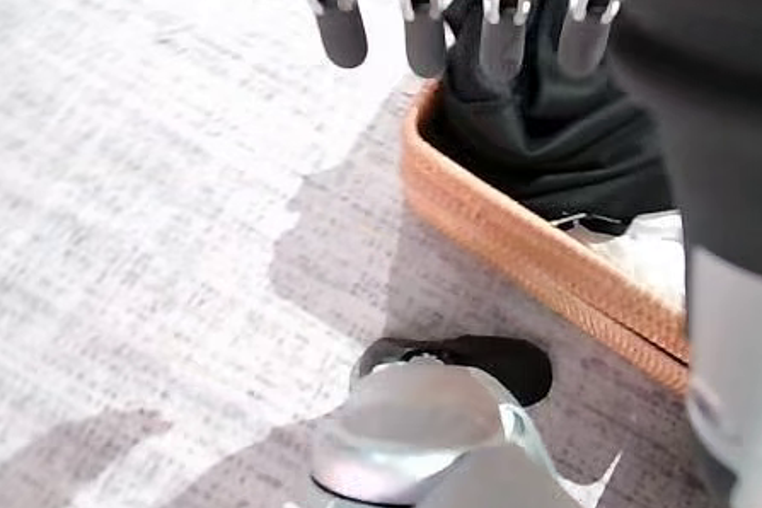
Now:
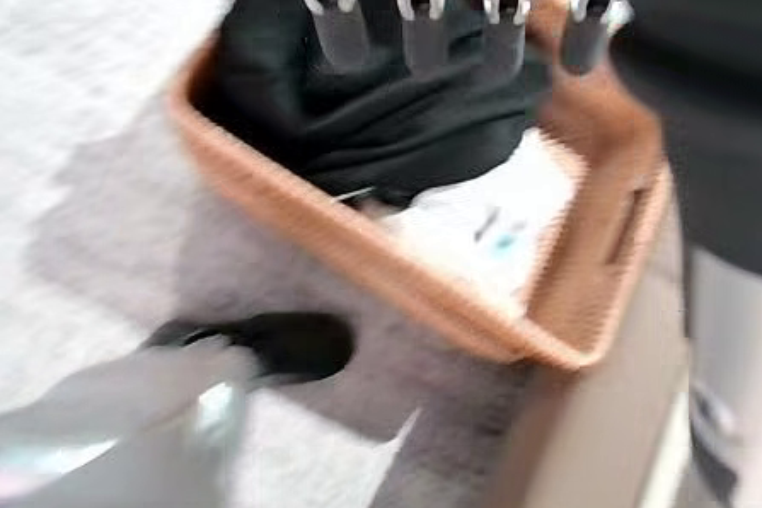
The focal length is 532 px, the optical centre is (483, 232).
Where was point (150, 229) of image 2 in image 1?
[365, 251]
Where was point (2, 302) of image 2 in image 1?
[247, 316]
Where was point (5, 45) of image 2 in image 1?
[252, 91]
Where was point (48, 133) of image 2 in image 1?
[284, 166]
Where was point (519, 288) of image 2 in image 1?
hidden
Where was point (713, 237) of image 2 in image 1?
on the gripper
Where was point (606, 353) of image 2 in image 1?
out of view
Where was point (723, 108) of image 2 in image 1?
on the gripper
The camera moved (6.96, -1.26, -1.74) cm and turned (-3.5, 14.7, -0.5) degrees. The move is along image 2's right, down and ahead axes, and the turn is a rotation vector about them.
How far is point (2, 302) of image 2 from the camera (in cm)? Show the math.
In image 1: (247, 316)
Lens distortion: small
With the camera's turn undone = (247, 316) rotated by (3.5, -14.7, 0.5) degrees = (60, 291)
Parallax in x = 60 − 2 = 58 px
Pixels from centre = 60 − 483 = -423 px
Depth = (focal length × move right − pixels from centre × move ahead) ÷ parallax = (532 × 6.96 − (-423) × (-1.74)) ÷ 58 = (3702.72 − 736.02) ÷ 58 = 2966.7 ÷ 58 = 51.1 cm
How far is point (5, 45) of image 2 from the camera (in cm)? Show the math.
In image 1: (252, 91)
Lens distortion: small
With the camera's turn undone = (252, 91) rotated by (3.5, -14.7, 0.5) degrees = (59, 25)
Parallax in x = 59 − 5 = 54 px
Pixels from centre = 59 − 483 = -424 px
Depth = (focal length × move right − pixels from centre × move ahead) ÷ parallax = (532 × 6.96 − (-424) × (-1.74)) ÷ 54 = (3702.72 − 737.76) ÷ 54 = 2964.96 ÷ 54 = 54.9 cm
